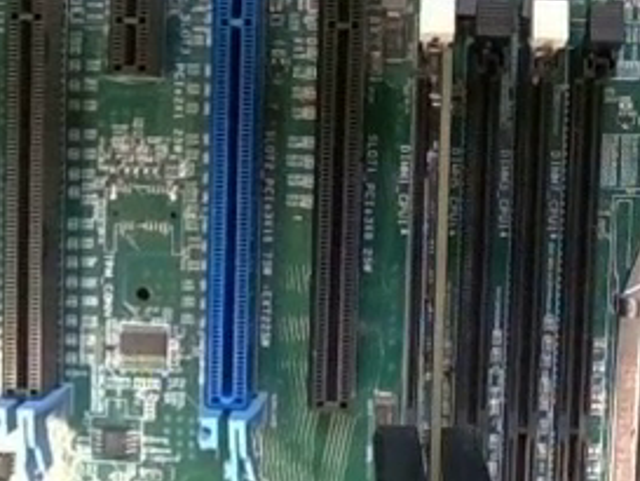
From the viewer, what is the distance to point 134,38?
0.588 feet

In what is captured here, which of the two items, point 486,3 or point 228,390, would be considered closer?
point 486,3

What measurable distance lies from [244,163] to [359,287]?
0.115 ft

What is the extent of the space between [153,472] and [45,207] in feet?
0.196

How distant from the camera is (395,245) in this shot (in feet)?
0.618

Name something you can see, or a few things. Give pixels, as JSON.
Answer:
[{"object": "ram", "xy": [437, 301]}]

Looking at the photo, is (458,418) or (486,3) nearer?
(486,3)

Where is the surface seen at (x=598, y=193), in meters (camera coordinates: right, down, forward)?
(0.056, -0.010, 0.184)

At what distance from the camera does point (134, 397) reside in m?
0.196

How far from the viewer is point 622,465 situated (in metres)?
0.189

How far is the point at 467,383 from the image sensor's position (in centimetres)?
18.9

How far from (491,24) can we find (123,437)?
4.39 inches

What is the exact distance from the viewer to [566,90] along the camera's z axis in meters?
0.179

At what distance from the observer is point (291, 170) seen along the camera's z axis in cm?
18.8

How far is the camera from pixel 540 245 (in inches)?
7.24

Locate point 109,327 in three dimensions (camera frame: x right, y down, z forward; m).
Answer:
(-0.043, 0.018, 0.195)

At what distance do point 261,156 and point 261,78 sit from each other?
0.051 ft
